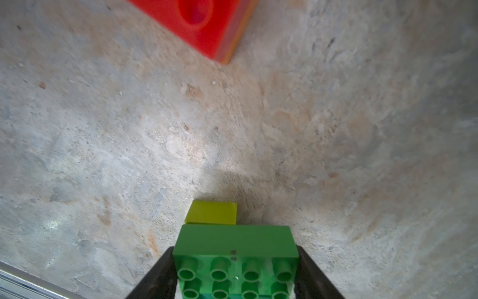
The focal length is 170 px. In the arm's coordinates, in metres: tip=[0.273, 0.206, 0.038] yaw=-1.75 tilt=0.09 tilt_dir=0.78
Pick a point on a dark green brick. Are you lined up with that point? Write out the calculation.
Dark green brick: pixel (234, 241)
Where the gripper would land: (232, 254)
Offset right in the picture: about 0.001 m
Offset up in the picture: about 0.016 m
Picture right, in the arm's axes = (cos(yaw), sin(yaw)) = (cos(-1.75), sin(-1.75)) = (-0.178, -0.984)
Picture up, in the arm's axes = (-sin(yaw), cos(yaw)) = (0.984, -0.178)
Move = offset right * picture right + offset up * picture up = 0.001 * (-0.178, -0.984) + 0.016 * (0.984, -0.178) = (0.016, -0.004) m
Goal = tip + move = (0.273, 0.206) + (0.016, -0.004) = (0.289, 0.202) m
Length of the move = sqrt(0.016^2 + (-0.004)^2) = 0.016 m
Lined up (within 0.02 m)? 0.016 < 0.02, so yes
